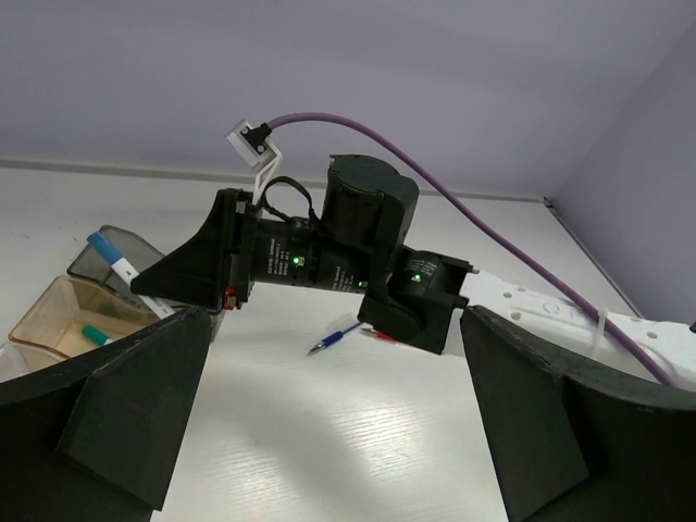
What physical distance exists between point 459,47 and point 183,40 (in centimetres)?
41.4

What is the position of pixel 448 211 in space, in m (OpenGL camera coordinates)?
(0.189, 0.109, -0.829)

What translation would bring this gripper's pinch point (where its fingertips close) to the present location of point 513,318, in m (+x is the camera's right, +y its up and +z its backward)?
(0.127, -0.022, -0.168)

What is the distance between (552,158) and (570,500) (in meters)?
0.978

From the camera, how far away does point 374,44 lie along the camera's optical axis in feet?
2.074

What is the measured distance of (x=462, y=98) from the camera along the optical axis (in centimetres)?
74.5

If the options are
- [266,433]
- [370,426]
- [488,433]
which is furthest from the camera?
[370,426]

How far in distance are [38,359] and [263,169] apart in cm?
27.3

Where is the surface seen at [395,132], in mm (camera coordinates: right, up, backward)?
(79, 242, -762)

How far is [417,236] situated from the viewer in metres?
0.744

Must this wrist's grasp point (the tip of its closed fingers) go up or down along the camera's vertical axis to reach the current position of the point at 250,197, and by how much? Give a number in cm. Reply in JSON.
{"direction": "up", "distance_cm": 7.2}

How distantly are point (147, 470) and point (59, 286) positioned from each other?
1.280ft

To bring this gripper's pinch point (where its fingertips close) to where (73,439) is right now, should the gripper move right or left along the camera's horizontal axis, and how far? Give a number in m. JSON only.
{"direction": "left", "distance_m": 0.046}

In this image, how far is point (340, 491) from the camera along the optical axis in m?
0.424

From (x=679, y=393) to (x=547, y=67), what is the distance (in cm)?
82.5

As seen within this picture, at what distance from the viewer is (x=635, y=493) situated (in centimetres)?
6.4

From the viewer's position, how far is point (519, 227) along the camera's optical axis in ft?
2.859

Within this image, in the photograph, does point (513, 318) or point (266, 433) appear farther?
point (266, 433)

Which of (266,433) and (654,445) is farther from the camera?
(266,433)

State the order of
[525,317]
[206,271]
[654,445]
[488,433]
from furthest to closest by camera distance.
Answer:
[206,271], [525,317], [488,433], [654,445]

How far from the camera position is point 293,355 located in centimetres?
51.2

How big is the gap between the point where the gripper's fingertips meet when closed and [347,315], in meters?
0.431

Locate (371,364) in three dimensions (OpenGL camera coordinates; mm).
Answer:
(25, -123, -536)

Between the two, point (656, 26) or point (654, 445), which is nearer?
point (654, 445)

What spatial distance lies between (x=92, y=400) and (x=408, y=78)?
0.706 metres

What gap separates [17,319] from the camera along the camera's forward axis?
440mm

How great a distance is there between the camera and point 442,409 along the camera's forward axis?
52.3 centimetres
